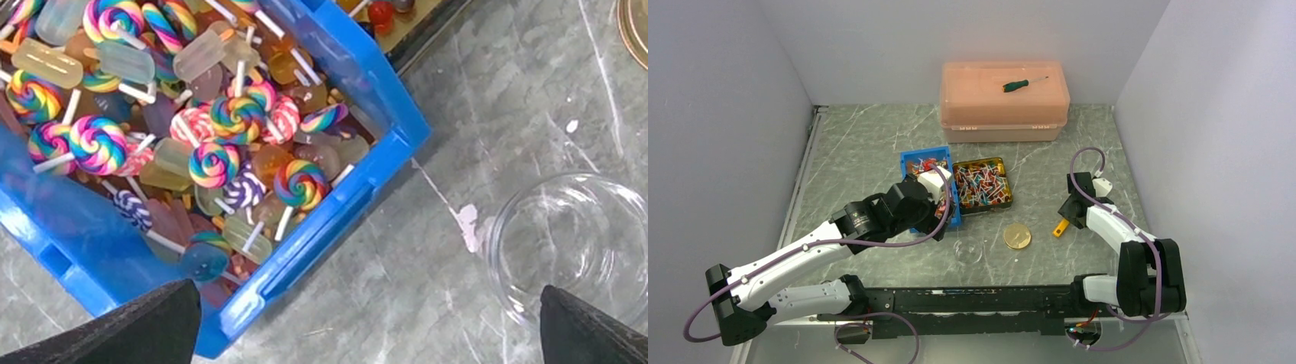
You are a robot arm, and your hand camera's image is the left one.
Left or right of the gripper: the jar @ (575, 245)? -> To reach the jar @ (575, 245), the hand has to go right.
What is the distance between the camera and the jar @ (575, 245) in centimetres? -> Measured from the camera, the jar @ (575, 245) is 34.0 cm away.
